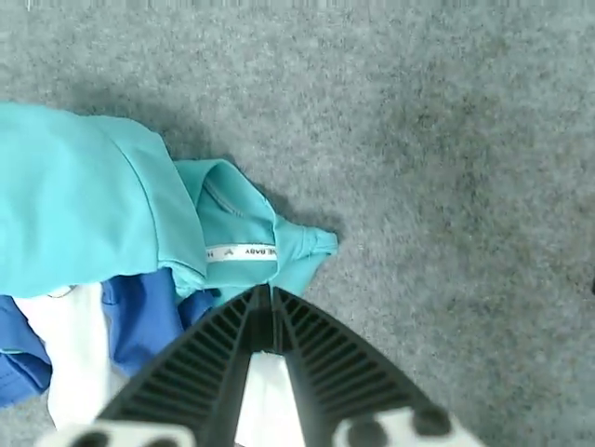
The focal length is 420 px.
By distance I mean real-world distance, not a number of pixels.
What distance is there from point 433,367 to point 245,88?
8.83 inches

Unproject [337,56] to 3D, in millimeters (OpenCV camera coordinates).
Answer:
(28, -114, 285)

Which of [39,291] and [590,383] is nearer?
[39,291]

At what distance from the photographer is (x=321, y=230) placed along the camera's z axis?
0.262 m

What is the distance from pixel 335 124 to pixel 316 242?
8.4cm

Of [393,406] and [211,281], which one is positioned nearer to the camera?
[393,406]

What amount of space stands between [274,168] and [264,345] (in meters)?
0.180

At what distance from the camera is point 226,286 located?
248 millimetres

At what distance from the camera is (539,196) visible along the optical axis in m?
0.270

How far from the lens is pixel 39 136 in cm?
21.5

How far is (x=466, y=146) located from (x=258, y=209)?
142 mm

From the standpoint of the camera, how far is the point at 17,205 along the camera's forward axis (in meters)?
0.201

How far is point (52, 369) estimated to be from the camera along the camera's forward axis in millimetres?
249

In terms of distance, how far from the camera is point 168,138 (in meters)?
0.293

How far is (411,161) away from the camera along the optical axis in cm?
27.8

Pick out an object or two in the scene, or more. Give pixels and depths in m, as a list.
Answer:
- teal shirt (103, 196): 0.208 m

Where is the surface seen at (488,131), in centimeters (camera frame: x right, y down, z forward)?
(12.6, -6.1, 27.5)

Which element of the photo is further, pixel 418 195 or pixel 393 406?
pixel 418 195
